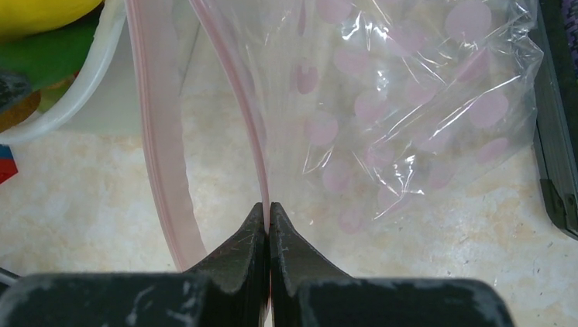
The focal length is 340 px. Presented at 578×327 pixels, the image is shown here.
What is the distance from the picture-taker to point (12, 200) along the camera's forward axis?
0.407 metres

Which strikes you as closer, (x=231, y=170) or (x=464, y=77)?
(x=464, y=77)

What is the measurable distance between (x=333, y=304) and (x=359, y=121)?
0.299 m

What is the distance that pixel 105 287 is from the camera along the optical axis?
0.103ft

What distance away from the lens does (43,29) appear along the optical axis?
19.9cm

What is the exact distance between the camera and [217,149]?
353mm

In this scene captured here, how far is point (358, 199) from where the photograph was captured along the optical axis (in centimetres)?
31.9

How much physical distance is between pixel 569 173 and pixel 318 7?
252mm

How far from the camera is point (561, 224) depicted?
0.257 meters

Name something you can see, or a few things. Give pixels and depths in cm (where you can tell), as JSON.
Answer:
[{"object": "zip-top bag", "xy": [398, 91], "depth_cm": 30.9}, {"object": "pink zipper", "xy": [158, 114]}]

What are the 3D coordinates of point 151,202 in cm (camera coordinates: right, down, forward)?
(-15.2, 4.3, 36.5)

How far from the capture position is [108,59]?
21.5 centimetres

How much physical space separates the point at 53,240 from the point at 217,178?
22.6 cm

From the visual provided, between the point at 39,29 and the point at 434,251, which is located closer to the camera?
the point at 39,29

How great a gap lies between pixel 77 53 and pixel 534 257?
38.4 centimetres

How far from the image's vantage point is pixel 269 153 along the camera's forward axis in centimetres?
33.6

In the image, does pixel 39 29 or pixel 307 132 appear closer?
pixel 39 29

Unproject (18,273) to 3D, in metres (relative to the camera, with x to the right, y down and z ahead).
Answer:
(-0.333, 0.136, 0.397)
